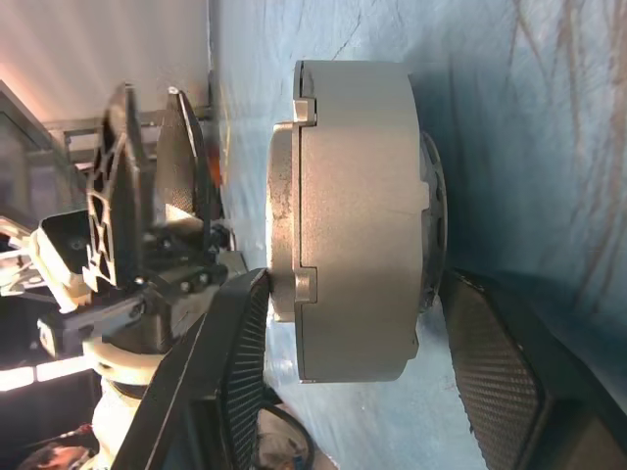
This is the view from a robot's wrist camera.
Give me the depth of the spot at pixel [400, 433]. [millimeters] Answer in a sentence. The spot at pixel [400, 433] sits 171 mm from the camera.
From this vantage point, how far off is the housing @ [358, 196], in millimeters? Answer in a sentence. The estimated depth of the housing @ [358, 196] from the camera is 83 mm.
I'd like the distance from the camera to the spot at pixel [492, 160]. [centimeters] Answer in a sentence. Relative to the camera, the spot at pixel [492, 160] sits at a depth of 9.4 cm.
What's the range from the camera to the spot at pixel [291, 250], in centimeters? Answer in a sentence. The distance between the lens and the spot at pixel [291, 250] is 9.2 cm.
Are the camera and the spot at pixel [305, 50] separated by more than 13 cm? Yes.
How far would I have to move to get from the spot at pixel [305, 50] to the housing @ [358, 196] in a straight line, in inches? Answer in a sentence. The vector from the spot at pixel [305, 50] to the housing @ [358, 196] has a length of 6.7 in.
